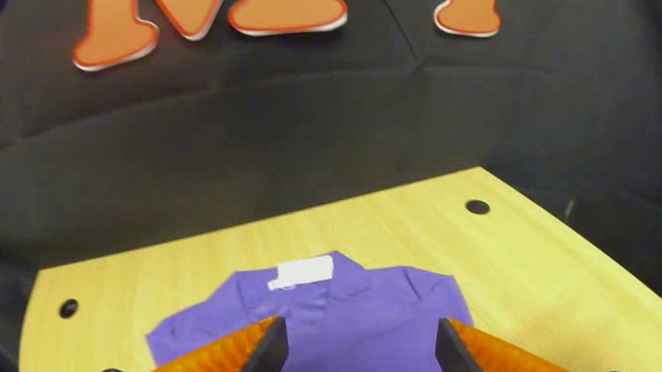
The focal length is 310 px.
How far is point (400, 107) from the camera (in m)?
0.510
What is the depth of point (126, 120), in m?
0.344
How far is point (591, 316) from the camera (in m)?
0.387
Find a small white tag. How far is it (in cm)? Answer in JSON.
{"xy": [308, 270], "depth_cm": 50.5}
